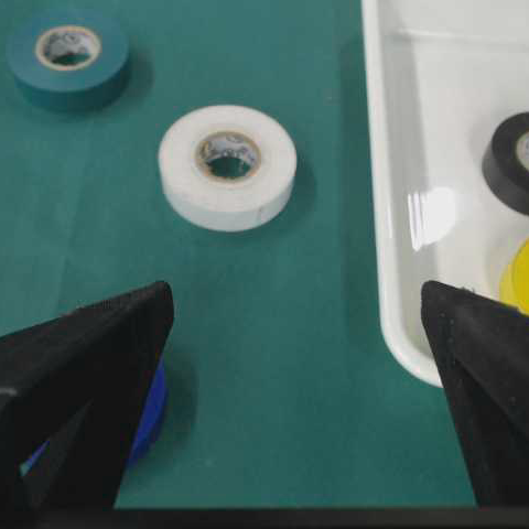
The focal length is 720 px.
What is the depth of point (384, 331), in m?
0.329
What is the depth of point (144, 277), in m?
0.370
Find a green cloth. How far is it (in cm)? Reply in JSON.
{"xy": [295, 412], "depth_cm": 34.1}
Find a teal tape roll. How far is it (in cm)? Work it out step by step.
Location: (67, 55)
Endpoints: (8, 60), (127, 60)
Span in the image = 127 − 8 = 119 px
Actual span ≈ 6.7 cm
Distance = focal length × actual span / span in the image = 720 × 6.7 / 119 = 40.5 cm
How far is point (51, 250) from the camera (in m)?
0.372
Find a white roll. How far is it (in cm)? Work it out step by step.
Location: (241, 203)
Endpoints: (160, 168), (295, 168)
Span in the image = 295 − 160 = 135 px
Actual span ≈ 7.4 cm
Distance = focal length × actual span / span in the image = 720 × 7.4 / 135 = 39.5 cm
